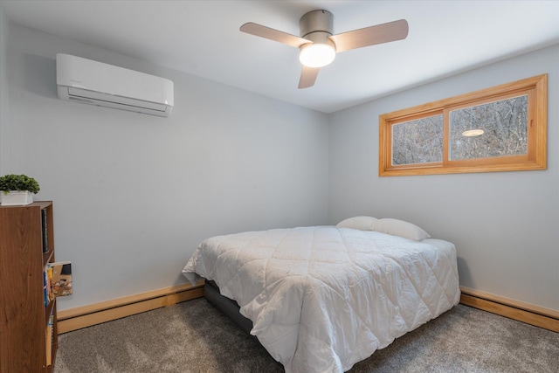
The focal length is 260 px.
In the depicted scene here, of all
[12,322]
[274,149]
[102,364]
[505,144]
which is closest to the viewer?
[12,322]

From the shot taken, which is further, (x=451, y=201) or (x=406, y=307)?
(x=451, y=201)

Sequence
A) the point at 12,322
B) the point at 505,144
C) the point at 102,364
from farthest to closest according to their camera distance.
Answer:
the point at 505,144 → the point at 102,364 → the point at 12,322

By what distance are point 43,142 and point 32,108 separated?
27cm

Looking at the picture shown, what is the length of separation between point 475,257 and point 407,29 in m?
2.29

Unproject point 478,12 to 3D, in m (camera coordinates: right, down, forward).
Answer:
(1.38, -1.21, 1.77)

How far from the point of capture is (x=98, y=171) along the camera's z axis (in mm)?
2252

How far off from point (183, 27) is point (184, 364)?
2411 mm

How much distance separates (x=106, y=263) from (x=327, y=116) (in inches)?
138

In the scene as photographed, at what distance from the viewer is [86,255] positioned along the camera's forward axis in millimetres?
2195

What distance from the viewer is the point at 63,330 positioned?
80.2 inches

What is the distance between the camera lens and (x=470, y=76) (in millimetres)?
2627

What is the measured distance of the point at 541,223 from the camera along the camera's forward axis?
219 centimetres

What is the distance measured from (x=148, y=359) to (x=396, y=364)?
1.64m

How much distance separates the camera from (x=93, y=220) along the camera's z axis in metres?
2.22

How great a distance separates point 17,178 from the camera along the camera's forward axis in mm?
1292

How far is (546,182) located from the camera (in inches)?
85.7

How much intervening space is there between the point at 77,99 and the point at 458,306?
3.95 m

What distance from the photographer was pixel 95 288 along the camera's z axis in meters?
2.23

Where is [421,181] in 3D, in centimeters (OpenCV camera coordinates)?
(167, -6, 301)

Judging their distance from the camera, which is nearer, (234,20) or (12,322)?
(12,322)

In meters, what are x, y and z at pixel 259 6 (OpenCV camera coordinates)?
(-0.13, -1.22, 1.73)

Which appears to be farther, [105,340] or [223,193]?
[223,193]
